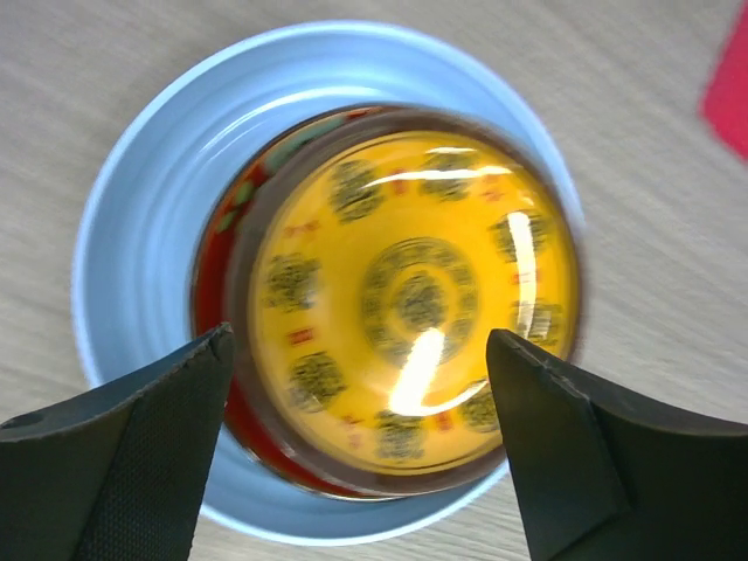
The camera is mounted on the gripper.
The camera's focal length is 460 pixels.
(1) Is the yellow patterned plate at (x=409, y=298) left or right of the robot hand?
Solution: right
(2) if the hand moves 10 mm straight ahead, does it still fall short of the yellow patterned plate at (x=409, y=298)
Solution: yes
